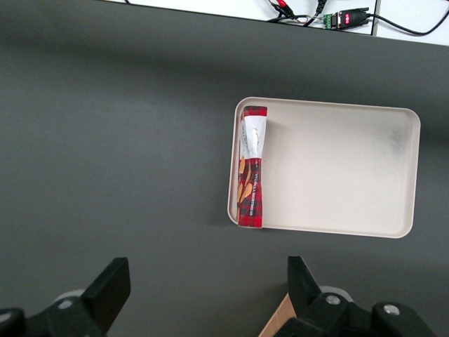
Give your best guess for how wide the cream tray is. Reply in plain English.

roughly 10.5 in

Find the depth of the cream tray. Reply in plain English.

22.1 in.

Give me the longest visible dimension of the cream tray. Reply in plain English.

Looks like 15.0 in.

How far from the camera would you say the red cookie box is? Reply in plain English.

Looks like 18.5 in.

